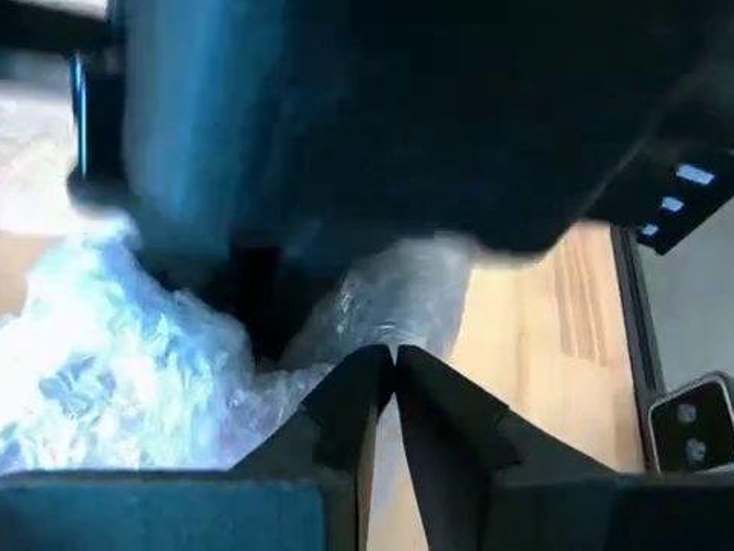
Prompt: For the log: distance between the point at 135,374 and the point at 286,300? (in millimetres)
Response: approx 40 millimetres

Prompt: Which lies at a shorter distance from the camera: the point at 517,222 or the point at 135,374?
Response: The point at 517,222 is in front.

Prompt: How far is it from the point at 266,231 over to the point at 711,316? (in millimetres)
Response: The distance is about 1564 millimetres.

Prompt: Which object has the greater depth, the point at 497,149 or the point at 711,316?
Response: Farther: the point at 711,316

Prompt: Give the depth of the point at 28,254 relative to the camera. (in millimetres)
Response: That's 228 millimetres.

Prompt: How far off is the point at 286,300 from whoever took this picture? (in millimetres)
Response: Estimated at 123 millimetres.

Prompt: What is the distance between the camera and the point at 266,231? (in millimetres)
Response: It's roughly 62 millimetres from the lens.

